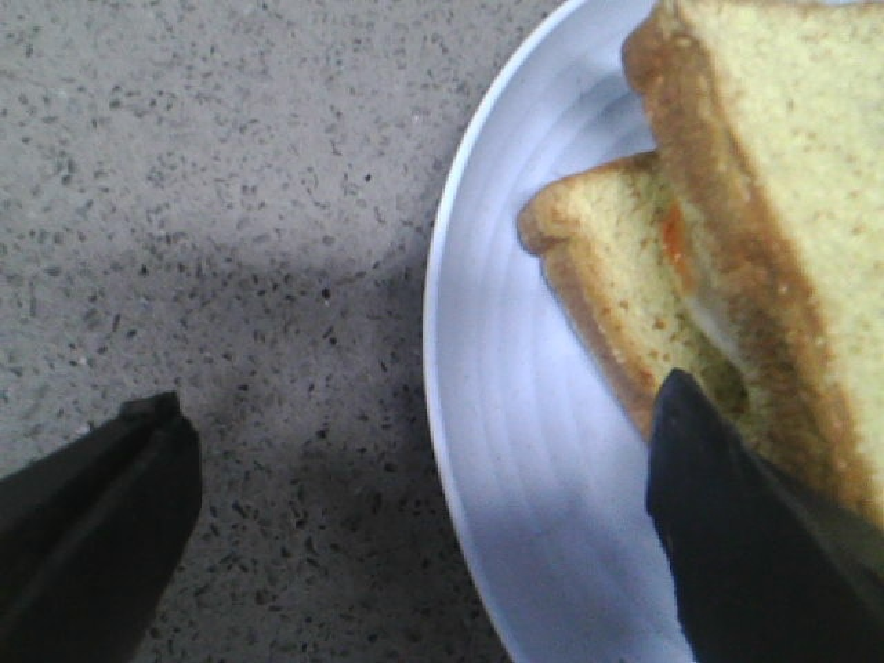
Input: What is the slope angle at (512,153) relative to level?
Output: 58°
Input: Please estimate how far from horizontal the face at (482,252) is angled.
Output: 49°
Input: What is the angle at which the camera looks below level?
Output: 74°
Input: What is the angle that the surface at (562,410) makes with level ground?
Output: 4°
